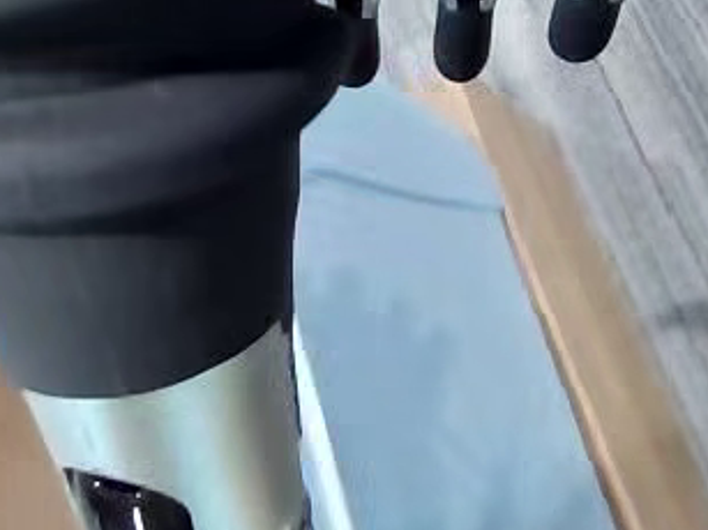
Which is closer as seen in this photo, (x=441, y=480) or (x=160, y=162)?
(x=160, y=162)

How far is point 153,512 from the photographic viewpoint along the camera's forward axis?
6.3cm

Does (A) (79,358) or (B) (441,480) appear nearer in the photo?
(A) (79,358)

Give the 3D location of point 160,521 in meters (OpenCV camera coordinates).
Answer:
(-0.017, 0.023, 0.064)

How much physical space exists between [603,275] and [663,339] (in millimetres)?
72

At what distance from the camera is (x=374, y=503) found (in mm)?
208

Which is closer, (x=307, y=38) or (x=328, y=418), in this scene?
(x=307, y=38)

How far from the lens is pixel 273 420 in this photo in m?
0.07

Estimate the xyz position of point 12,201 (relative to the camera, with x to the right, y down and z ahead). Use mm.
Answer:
(-24, -4, 48)

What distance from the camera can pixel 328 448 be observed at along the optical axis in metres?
0.20

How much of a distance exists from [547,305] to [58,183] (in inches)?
17.05

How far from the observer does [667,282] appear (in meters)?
0.58

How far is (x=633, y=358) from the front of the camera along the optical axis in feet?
1.85

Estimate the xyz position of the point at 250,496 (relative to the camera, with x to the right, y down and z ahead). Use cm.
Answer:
(-1.0, 2.2, 6.7)

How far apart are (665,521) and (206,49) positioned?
493 millimetres

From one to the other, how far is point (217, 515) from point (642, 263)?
585mm

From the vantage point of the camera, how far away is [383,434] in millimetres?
231

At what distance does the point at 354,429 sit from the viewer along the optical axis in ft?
0.72

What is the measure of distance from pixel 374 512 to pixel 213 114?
17.8cm

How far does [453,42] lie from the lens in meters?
0.18

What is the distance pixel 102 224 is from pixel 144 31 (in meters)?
0.01
